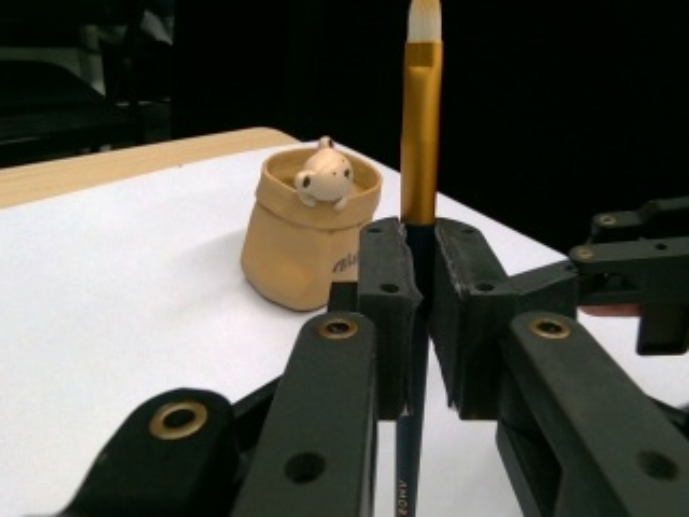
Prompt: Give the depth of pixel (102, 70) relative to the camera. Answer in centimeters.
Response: It's about 147.6 centimeters away.

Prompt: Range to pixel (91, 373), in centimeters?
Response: It's about 23.2 centimeters away.

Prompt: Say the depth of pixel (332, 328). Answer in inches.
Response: Depth: 2.8 inches.

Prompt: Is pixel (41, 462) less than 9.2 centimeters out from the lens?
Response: No.

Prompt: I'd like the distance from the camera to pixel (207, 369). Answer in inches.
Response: Its depth is about 9.6 inches.

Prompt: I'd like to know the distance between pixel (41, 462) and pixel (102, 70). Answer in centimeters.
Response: Somewhere around 156.2 centimeters.

